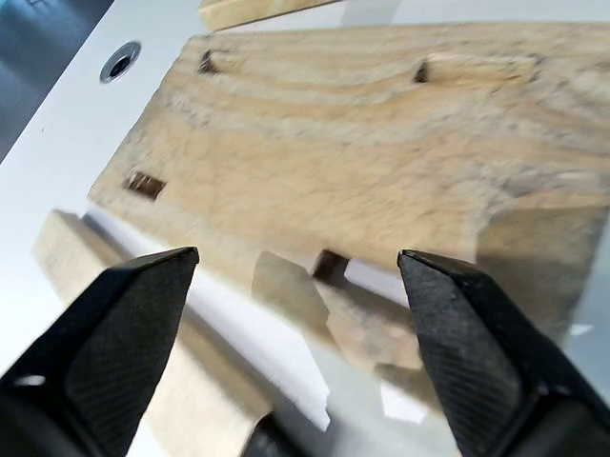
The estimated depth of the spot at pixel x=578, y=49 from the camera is 9.6 centimetres.
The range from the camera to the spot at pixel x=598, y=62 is 9.2 centimetres.
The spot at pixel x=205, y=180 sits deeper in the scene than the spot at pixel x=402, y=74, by 2.5 centimetres.
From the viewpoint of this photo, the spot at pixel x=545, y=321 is 7.8 centimetres away.
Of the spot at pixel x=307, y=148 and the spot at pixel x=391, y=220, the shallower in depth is the spot at pixel x=391, y=220.
